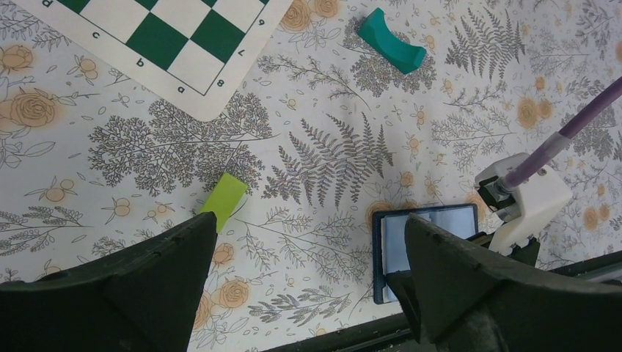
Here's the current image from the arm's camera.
How much distance lies between pixel column 293, row 64 and pixel column 27, row 27, point to point (mm)? My estimate is 214 mm.
What's the depth to pixel column 293, row 64 (mm)? Its depth is about 319 mm.
Camera-to-pixel column 156, row 31 range (mm)? That's 270 mm.
Find which of pixel column 119, row 207 and pixel column 427, row 206 lies farther from the camera. Pixel column 427, row 206 sits farther back.
What's the distance from my viewpoint to pixel column 299, row 321 (mm)? Depth: 318 mm.
i need the depth for pixel column 27, row 27
[mm] Approximately 238 mm.
From where this photo was taken, how far away is pixel column 224, row 26 (mm)? Roughly 292 mm from the viewpoint.
